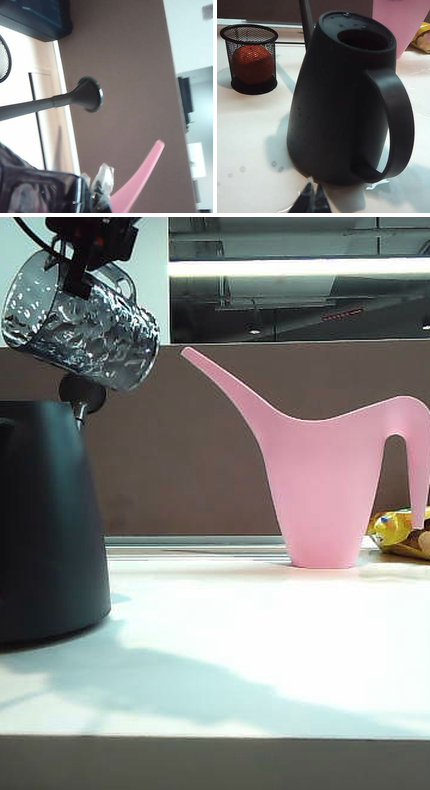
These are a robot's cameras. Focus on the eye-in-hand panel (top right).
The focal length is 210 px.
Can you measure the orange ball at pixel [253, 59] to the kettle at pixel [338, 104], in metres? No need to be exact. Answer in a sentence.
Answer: The estimated distance from the kettle at pixel [338, 104] to the orange ball at pixel [253, 59] is 0.21 m.
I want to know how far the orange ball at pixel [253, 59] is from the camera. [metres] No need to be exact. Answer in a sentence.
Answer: Measured from the camera, the orange ball at pixel [253, 59] is 0.34 m away.
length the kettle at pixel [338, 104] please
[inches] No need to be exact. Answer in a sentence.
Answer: At its longest, the kettle at pixel [338, 104] measures roughly 8 in.
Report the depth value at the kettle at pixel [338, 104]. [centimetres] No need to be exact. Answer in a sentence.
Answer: The kettle at pixel [338, 104] has a depth from the camera of 19 cm.
